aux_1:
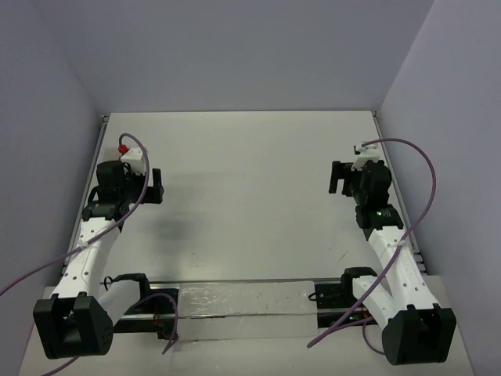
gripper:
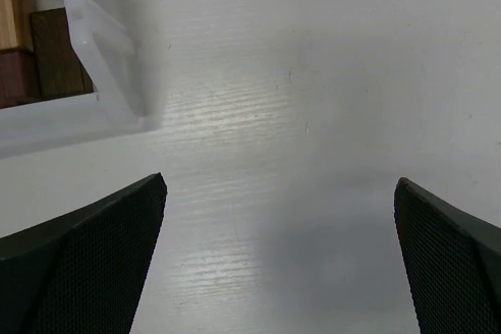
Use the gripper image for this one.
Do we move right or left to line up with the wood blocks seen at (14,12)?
left

